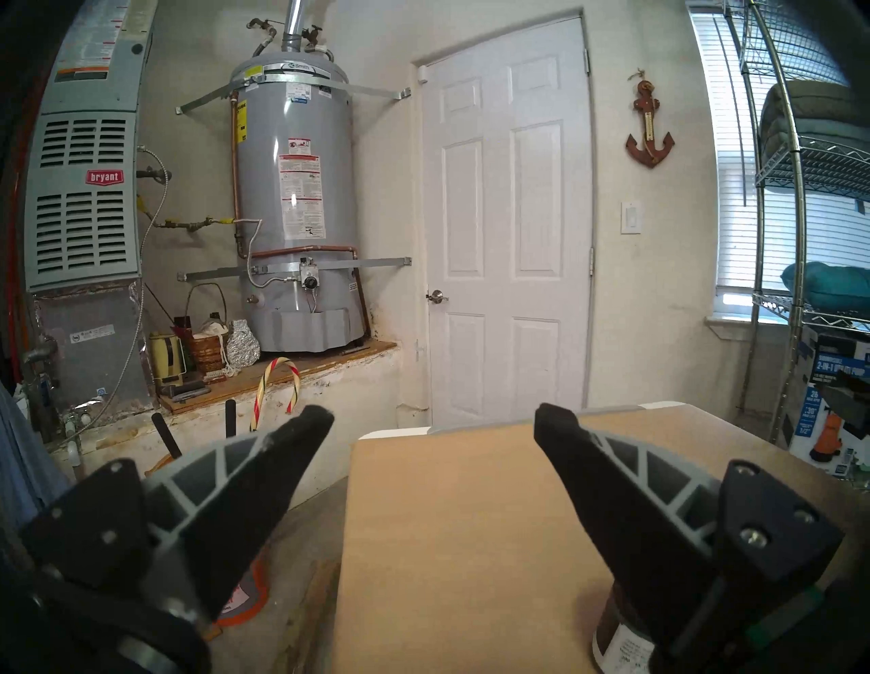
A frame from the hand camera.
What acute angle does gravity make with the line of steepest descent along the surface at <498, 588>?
approximately 90 deg
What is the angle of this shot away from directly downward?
approximately 77 deg
